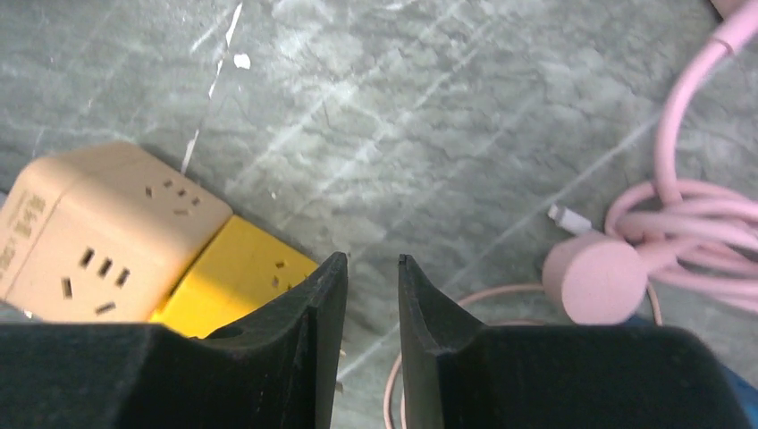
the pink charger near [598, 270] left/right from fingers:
right 8.7 centimeters
